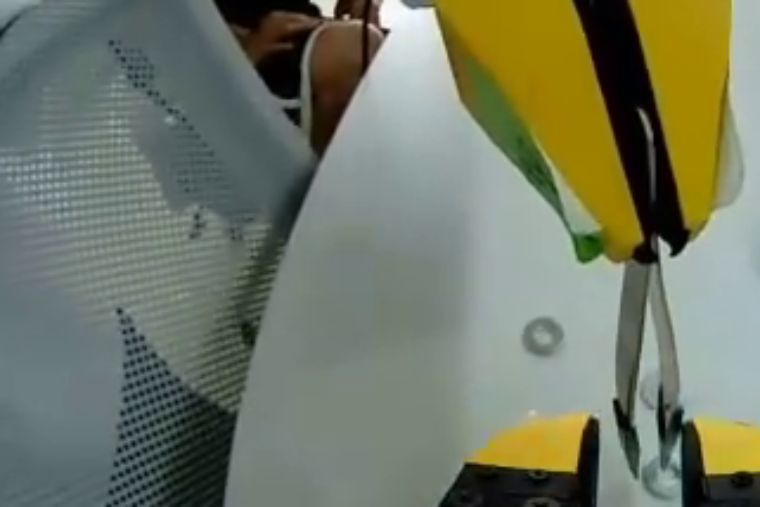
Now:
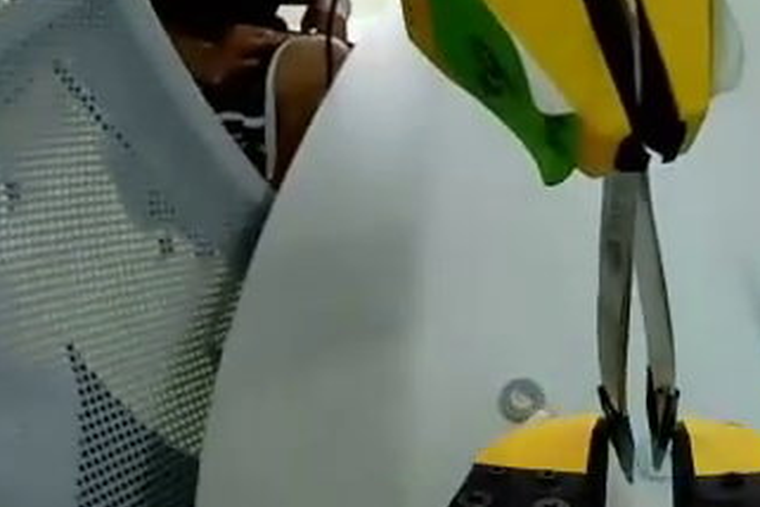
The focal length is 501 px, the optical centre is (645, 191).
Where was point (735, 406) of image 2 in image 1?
[738, 354]
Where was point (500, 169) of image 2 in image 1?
hidden
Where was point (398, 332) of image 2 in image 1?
[433, 282]
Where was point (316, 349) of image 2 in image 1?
[356, 297]
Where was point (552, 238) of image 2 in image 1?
hidden
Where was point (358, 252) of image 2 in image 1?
[397, 213]
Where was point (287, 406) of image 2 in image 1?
[327, 347]
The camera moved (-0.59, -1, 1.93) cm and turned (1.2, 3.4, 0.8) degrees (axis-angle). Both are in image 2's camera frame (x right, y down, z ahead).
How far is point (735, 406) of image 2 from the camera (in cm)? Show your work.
Match in image 1: (738, 354)
Lens distortion: too large to triangulate
Depth by eye ≈ 16.2 cm
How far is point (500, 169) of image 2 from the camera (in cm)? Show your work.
Match in image 1: hidden, so can't triangulate
Depth by eye ≈ 24.4 cm
